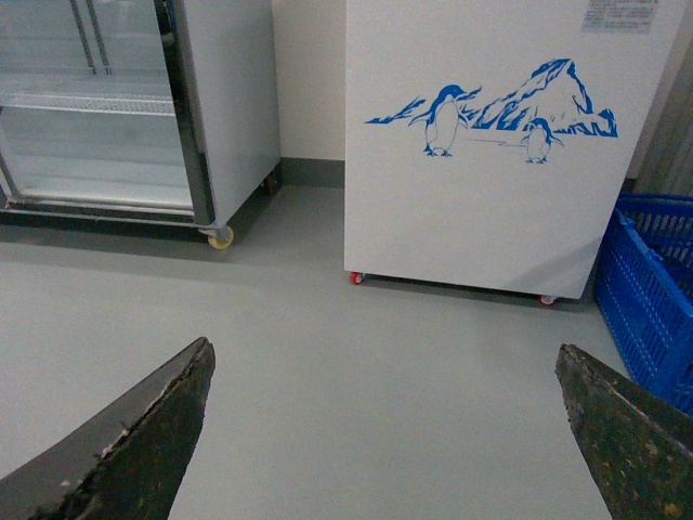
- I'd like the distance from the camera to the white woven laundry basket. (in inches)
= White woven laundry basket not visible
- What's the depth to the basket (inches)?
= 28.3
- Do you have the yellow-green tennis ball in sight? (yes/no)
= No
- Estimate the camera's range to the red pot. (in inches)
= Can't see any red pot
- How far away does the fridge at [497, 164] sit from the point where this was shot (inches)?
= 30.0
